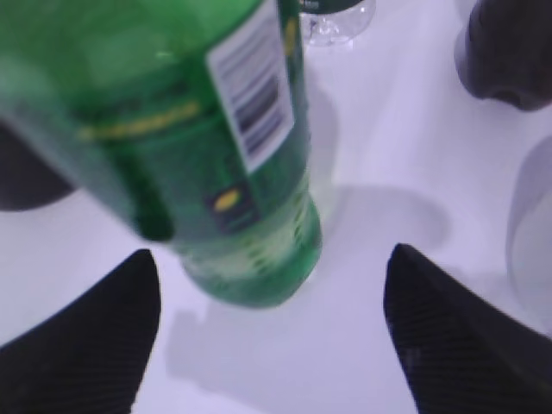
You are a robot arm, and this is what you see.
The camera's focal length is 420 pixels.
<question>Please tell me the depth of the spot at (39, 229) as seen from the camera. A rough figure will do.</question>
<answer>~214 mm</answer>
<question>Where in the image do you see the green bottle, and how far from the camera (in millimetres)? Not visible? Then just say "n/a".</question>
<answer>(191, 147), 71 mm</answer>
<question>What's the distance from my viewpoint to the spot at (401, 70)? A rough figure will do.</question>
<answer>~225 mm</answer>
